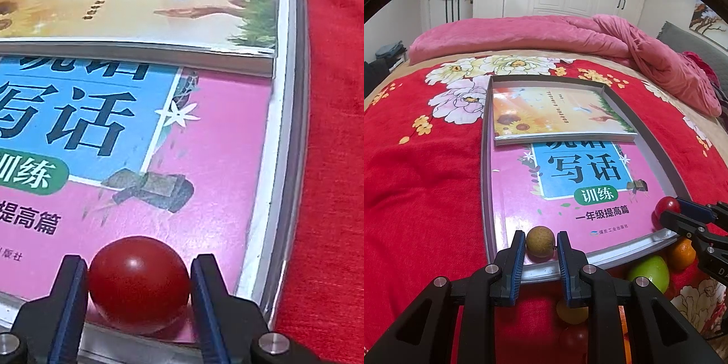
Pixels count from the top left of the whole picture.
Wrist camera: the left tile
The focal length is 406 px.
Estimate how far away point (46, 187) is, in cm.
17.3
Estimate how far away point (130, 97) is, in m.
0.200
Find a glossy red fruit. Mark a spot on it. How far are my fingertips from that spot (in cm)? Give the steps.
Where the fingertips would meet: pixel (146, 273), depth ~ 12.9 cm
Glossy red fruit: pixel (139, 279), depth ~ 10.2 cm
Forward = object depth - fingertip depth = 10.2 - 12.9 = -2.7 cm
Right of the fingertips ~ -0.2 cm
Down from the fingertips ~ -0.6 cm
Straight-line distance = sqrt(forward**2 + right**2 + down**2) = sqrt((-2.7)**2 + (-0.2)**2 + (-0.6)**2) = 2.8 cm
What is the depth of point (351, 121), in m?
0.170
